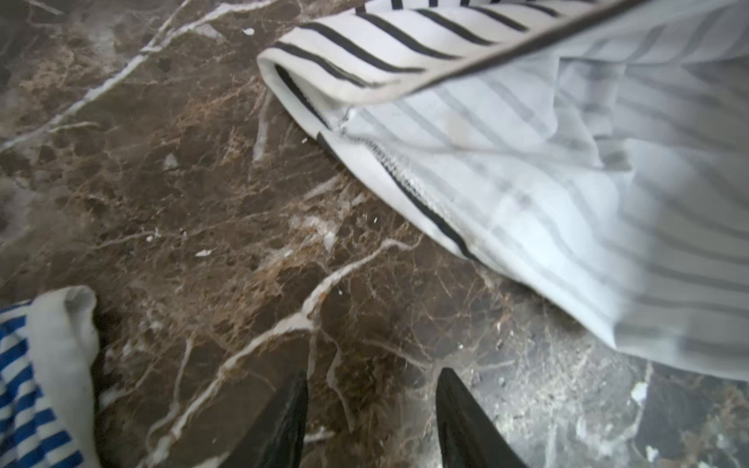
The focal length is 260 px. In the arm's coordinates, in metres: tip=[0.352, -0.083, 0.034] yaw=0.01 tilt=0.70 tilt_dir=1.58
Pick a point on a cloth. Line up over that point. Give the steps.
Cloth: pixel (544, 125)
Where the gripper would land: (371, 364)
Gap right in the image: about 0.083 m
Gap up in the image: about 0.103 m
Image right, in the arm's axes = (cos(yaw), sin(yaw)) = (cos(0.01), sin(0.01)) = (1.000, 0.010)
Image up, in the arm's axes = (-sin(yaw), cos(yaw)) = (-0.010, 1.000)
Move = gap right * image right + gap up * image up = 0.083 * (1.000, 0.010) + 0.103 * (-0.010, 1.000) = (0.082, 0.104) m
Target = tip + move = (0.352, -0.083) + (0.082, 0.104) = (0.434, 0.021) m
Length of the move = sqrt(0.082^2 + 0.104^2) = 0.132 m
Lined up already (within 0.02 m)? 0.132 >= 0.02, so no
